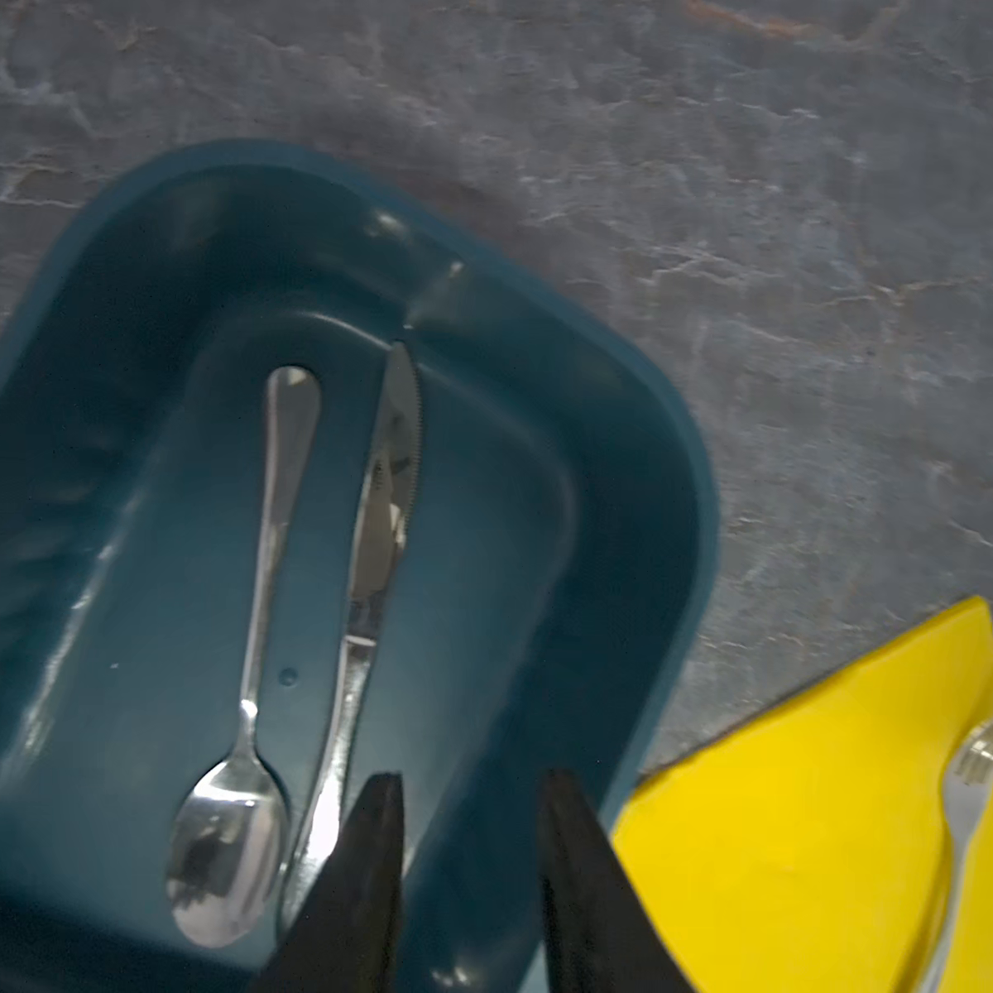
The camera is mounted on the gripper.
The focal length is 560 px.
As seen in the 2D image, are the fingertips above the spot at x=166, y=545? no
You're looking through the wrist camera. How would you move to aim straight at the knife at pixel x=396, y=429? left by 0.018 metres and up by 0.020 metres
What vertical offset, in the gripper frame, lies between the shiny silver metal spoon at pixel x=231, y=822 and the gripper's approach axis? down by 0.085 metres
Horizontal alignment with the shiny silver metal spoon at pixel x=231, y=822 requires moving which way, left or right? left
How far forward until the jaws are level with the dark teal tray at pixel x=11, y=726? 0.061 metres
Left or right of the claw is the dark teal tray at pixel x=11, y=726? left
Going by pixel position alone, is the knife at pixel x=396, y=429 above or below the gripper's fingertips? above
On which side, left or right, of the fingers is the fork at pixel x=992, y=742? right
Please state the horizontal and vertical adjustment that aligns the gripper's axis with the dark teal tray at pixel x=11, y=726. left by 0.134 metres and down by 0.048 metres
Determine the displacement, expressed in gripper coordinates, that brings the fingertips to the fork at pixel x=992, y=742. right by 0.223 metres, down by 0.103 metres and forward by 0.098 metres
